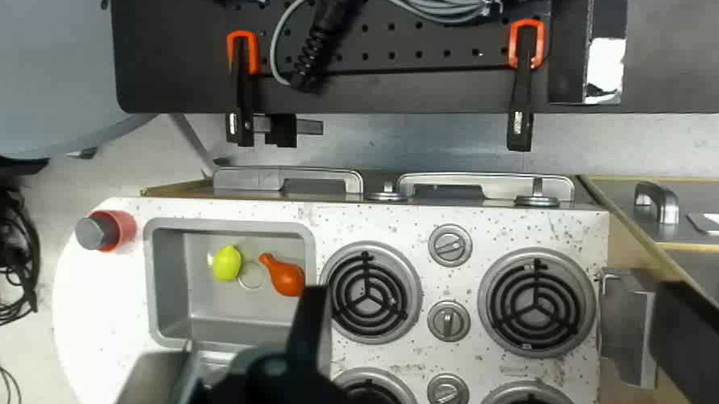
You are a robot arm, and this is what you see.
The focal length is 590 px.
camera-to-surface at (281, 245) minus camera-to-black table at pixel (410, 91)?
Answer: 30.3 cm
what depth is the surface at (278, 310) at
Answer: 87.6 cm
Determine whether the surface at (449, 19) is positioned farther from the camera than the surface at (202, 156).
Answer: No
